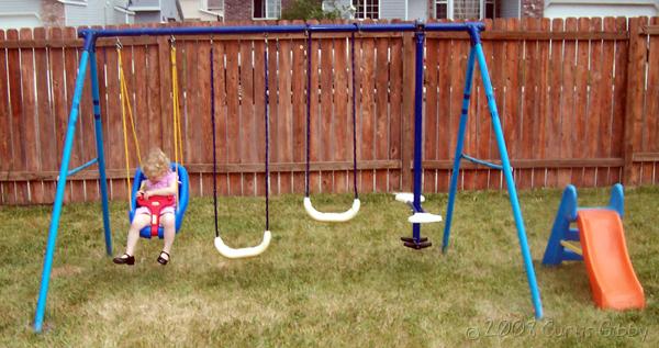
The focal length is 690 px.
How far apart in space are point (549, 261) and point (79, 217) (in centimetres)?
467

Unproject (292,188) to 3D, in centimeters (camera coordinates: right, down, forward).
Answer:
(-42, 16, 790)

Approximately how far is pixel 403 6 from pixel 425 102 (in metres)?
15.2

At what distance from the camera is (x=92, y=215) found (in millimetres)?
7238

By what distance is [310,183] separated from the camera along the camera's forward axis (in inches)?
312

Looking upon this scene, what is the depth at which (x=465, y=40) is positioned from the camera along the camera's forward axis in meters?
7.77

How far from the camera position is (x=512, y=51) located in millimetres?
7844

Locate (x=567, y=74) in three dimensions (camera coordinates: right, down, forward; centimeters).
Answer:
(273, -115, 797)

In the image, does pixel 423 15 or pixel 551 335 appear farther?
pixel 423 15

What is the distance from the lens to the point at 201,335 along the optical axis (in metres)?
3.99

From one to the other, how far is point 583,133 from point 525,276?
358 cm

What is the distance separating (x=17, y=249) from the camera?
19.6ft

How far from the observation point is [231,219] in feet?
22.6

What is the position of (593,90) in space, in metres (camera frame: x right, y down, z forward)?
(3.05, -0.96, 8.02)

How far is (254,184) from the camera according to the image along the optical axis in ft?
25.9

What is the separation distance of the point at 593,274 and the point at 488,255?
1187 millimetres

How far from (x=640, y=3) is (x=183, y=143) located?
52.3 ft

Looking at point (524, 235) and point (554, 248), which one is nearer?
point (524, 235)

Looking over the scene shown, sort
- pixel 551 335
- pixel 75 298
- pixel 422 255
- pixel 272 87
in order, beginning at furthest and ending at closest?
1. pixel 272 87
2. pixel 422 255
3. pixel 75 298
4. pixel 551 335

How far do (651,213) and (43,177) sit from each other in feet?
21.1

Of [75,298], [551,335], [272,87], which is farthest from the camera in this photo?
[272,87]

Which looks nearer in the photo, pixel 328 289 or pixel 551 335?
pixel 551 335

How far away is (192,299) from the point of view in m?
4.61
